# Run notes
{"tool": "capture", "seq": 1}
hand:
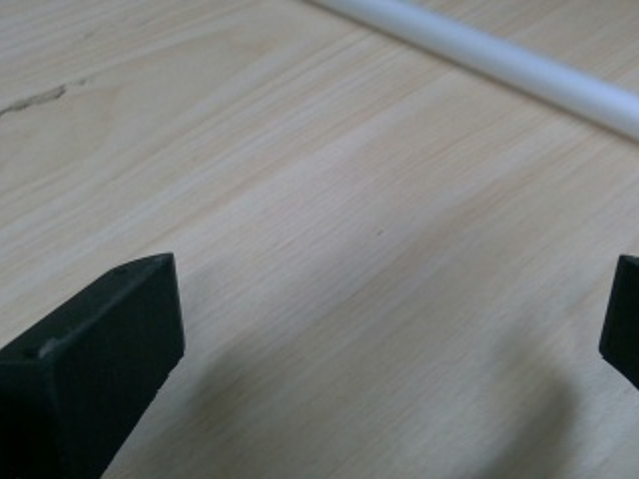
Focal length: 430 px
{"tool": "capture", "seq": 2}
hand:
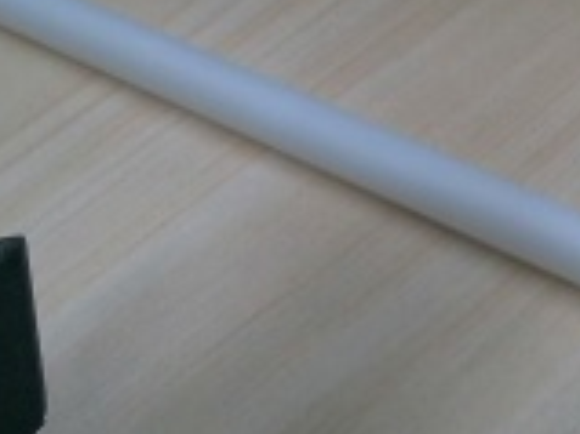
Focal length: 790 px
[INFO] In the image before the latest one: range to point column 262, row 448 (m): 0.097
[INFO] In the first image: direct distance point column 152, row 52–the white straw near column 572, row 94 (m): 0.148
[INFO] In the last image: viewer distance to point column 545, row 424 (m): 0.126
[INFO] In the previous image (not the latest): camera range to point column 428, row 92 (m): 0.147
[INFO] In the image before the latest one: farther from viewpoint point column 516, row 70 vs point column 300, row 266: point column 516, row 70
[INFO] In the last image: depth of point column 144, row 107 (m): 0.162
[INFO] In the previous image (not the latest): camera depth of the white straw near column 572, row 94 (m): 0.137
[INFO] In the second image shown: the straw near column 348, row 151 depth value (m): 0.147
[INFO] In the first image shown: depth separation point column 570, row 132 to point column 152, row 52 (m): 0.026
